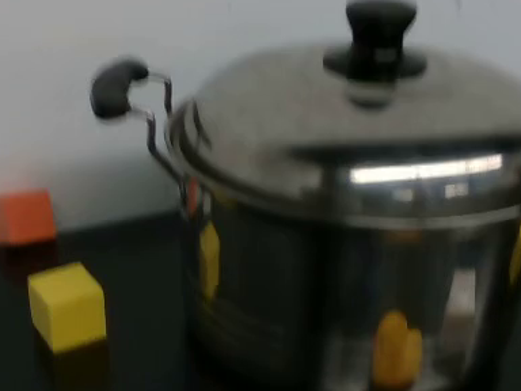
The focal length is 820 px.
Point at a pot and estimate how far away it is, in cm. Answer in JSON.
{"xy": [372, 182], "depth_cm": 38.5}
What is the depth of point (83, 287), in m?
0.515
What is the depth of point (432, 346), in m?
0.445
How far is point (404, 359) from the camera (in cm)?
44.5
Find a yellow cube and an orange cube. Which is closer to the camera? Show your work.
Yellow cube: pixel (68, 306), depth ≈ 50.4 cm
Orange cube: pixel (19, 216), depth ≈ 62.2 cm
Depths: 50.4 < 62.2
Closer to the camera: yellow cube
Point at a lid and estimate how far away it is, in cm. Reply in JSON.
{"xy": [369, 128], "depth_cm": 39.9}
